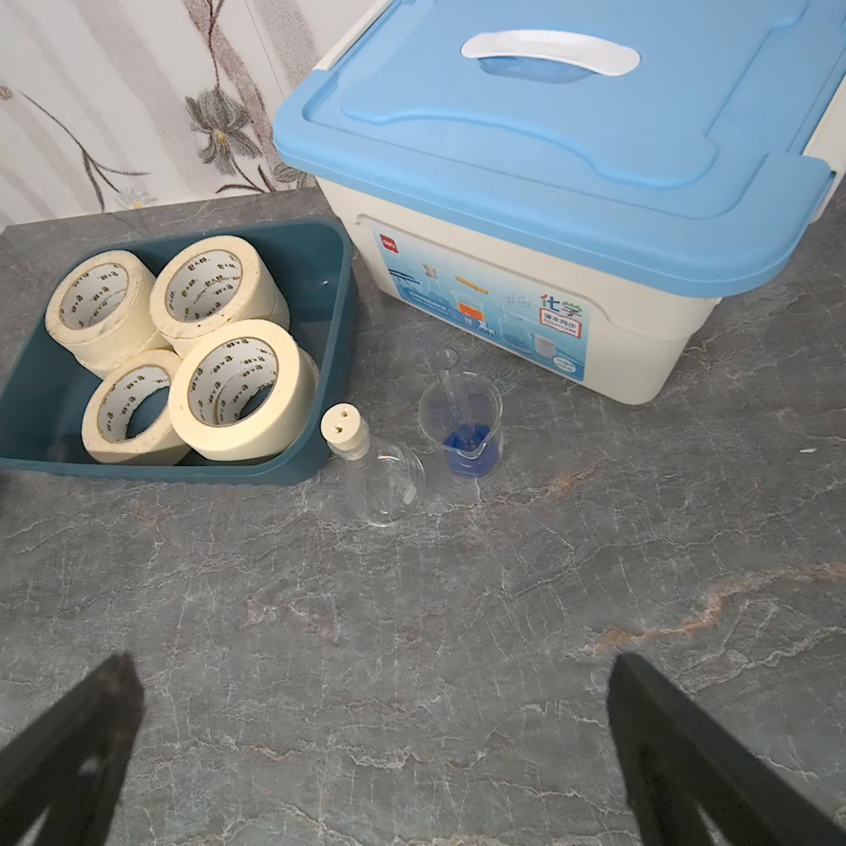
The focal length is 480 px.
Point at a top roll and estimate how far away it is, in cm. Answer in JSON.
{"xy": [215, 286], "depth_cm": 49.5}
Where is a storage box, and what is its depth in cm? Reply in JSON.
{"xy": [577, 168], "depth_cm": 25.2}
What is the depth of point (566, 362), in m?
0.361
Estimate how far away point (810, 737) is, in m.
0.262
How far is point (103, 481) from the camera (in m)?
0.487
